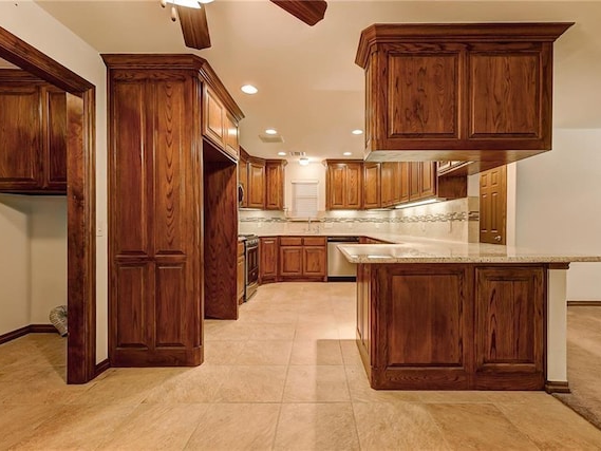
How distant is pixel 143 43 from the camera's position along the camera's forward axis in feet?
7.76

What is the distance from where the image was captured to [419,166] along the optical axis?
13.8 feet

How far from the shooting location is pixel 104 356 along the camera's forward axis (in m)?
2.53

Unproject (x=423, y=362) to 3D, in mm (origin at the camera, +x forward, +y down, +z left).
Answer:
(2212, 938, -840)

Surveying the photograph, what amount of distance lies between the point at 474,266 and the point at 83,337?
276 cm

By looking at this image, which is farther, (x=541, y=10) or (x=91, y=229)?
(x=91, y=229)

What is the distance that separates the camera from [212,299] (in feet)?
12.5

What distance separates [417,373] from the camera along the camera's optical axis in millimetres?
2209

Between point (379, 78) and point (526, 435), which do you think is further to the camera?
point (379, 78)

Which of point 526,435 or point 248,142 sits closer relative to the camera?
point 526,435

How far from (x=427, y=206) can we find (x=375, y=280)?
313 cm

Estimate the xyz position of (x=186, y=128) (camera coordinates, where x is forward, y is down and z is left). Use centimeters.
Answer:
(261, -77, 90)

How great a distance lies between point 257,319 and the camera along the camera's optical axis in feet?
12.5

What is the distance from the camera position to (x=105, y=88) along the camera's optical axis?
256 centimetres

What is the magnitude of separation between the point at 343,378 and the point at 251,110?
2822 millimetres

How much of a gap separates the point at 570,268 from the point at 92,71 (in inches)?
223

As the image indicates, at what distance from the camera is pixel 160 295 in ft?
8.57

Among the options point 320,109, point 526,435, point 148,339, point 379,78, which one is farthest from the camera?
point 320,109

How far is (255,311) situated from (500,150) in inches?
126

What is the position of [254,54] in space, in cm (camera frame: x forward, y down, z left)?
(243, -127, 34)

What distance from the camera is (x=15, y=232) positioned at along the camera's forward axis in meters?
3.22

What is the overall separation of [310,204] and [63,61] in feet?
16.3

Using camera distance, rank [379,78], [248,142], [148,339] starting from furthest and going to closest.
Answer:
[248,142]
[148,339]
[379,78]
